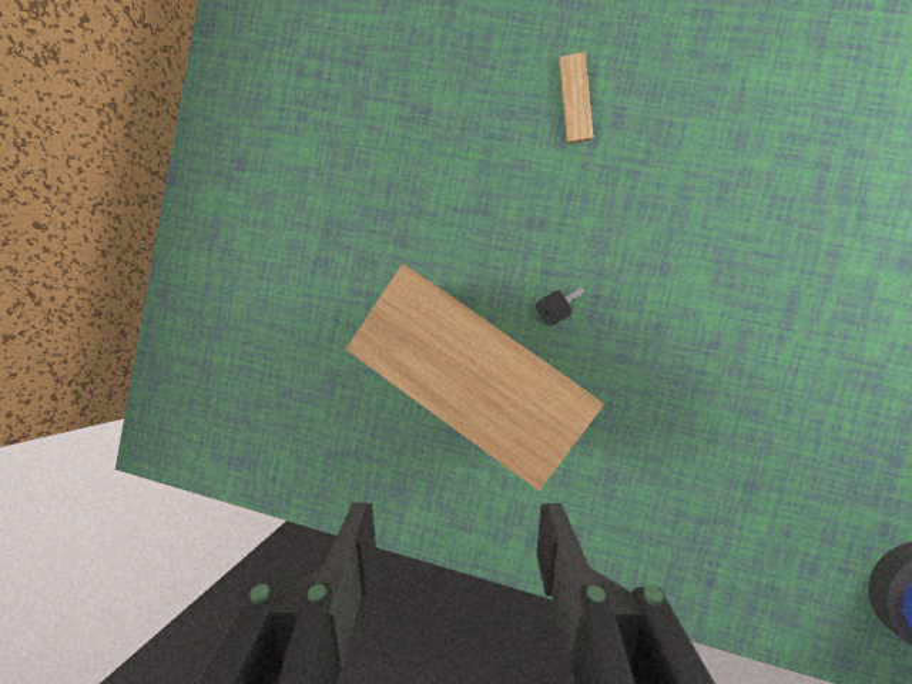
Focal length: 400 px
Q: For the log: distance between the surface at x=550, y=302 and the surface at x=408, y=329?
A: about 16.7 centimetres
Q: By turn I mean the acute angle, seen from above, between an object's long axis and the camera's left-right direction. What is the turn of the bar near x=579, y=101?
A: about 84 deg
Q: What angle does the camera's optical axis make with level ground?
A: about 83 deg
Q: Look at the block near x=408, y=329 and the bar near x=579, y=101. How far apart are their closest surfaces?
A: about 17.6 centimetres
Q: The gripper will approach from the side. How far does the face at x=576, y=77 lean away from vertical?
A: about 90 deg
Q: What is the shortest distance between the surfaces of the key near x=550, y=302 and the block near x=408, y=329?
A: about 2.9 centimetres
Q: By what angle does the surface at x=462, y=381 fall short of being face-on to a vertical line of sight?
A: about 0 deg
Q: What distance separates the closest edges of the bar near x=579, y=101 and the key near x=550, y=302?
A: about 13.4 centimetres
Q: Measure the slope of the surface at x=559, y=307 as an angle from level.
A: about 0 deg
